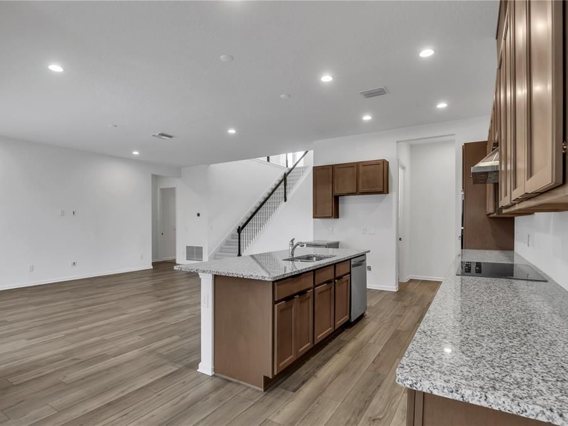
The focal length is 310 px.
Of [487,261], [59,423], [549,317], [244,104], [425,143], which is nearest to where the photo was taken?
[549,317]

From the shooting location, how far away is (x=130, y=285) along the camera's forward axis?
6.40 meters

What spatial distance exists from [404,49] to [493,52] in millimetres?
883

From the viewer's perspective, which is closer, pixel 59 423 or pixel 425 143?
pixel 59 423

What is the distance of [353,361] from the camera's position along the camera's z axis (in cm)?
294

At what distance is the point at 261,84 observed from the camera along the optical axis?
369 cm

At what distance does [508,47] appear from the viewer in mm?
1397

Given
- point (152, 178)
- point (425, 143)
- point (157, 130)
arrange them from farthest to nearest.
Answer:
point (152, 178) → point (425, 143) → point (157, 130)

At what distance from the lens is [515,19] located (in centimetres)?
126

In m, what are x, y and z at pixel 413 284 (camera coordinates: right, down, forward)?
(2.64, 1.46, 6.33)

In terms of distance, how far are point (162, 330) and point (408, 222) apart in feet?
17.8

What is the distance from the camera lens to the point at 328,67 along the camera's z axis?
3.28 meters

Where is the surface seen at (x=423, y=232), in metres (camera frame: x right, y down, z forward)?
(3.05, 0.43, 6.78)

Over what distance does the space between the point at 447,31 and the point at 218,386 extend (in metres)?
3.52

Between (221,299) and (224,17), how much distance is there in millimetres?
2298

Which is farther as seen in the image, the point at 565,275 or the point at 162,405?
the point at 162,405

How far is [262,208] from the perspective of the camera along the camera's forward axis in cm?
982

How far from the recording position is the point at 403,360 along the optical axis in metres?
0.94

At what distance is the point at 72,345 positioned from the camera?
11.1 ft

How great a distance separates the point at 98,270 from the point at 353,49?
291 inches

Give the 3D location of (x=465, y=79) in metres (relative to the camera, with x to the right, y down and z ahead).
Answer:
(2.08, -1.53, 3.56)

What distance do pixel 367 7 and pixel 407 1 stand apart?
0.28 metres
